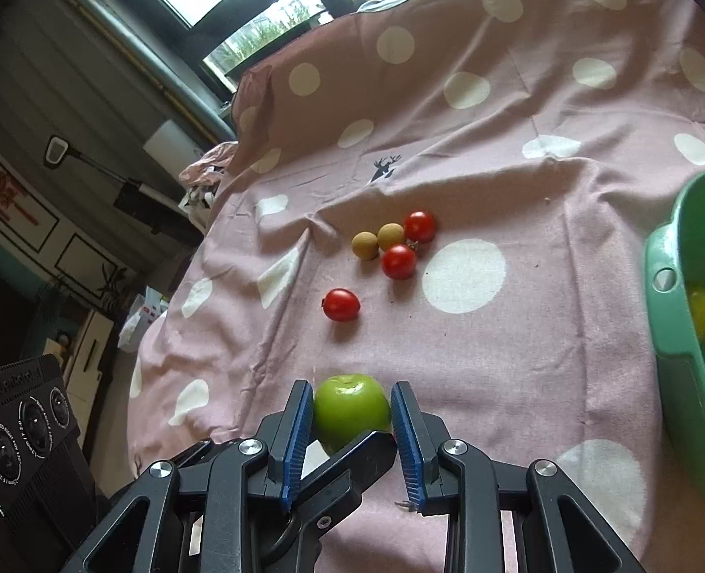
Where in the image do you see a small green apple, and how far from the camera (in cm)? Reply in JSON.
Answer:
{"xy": [351, 412], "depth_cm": 11.6}

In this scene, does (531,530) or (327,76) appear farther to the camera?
(327,76)

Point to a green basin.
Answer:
[672,327]

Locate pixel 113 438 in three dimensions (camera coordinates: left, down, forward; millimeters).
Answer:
(1372, 826, 1190)

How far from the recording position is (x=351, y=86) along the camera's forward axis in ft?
1.550

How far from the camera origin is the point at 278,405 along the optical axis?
0.807 feet

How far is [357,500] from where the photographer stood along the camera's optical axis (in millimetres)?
81

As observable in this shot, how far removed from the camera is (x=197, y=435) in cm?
25.9

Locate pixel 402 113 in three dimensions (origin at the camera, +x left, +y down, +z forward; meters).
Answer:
(-0.076, -0.269, 0.419)

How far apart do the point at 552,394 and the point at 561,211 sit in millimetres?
143

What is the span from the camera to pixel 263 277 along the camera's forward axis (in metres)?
0.331

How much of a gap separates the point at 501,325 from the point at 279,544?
187 mm

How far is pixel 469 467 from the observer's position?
2.64 inches

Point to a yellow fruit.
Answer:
[698,308]

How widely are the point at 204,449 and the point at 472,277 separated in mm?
216

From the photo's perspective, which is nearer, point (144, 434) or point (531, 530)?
point (531, 530)

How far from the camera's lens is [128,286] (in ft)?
6.275

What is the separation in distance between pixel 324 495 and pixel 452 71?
0.507m

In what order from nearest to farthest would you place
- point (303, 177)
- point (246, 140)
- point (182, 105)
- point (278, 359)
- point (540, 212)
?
point (540, 212)
point (278, 359)
point (303, 177)
point (246, 140)
point (182, 105)

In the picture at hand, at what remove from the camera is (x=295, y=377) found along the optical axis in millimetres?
259
